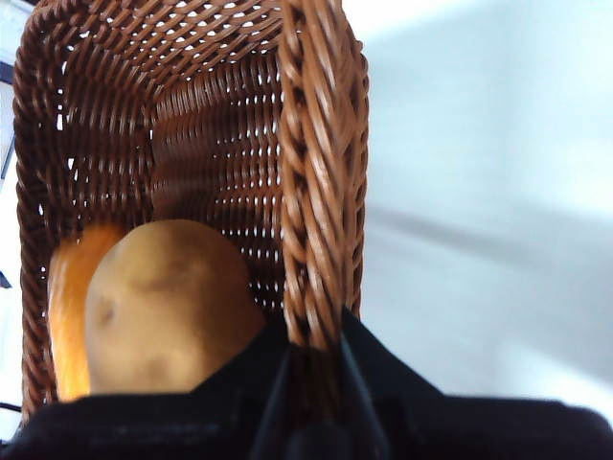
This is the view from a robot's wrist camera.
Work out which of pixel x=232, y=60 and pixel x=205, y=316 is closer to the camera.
Pixel x=205, y=316
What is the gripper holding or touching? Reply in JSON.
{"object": "brown woven basket", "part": "rim"}
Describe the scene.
A brown woven basket sits on a pale surface, seen close up from above. Inside it are a rounded, tan potato-like item and a blurry orange item beside it. Dark gripper fingers at the bottom of the view are at the basket's rim.
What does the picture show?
A close view of a dark gripper at the rim of a brown woven basket that holds a tan potato-like item and an orange item.
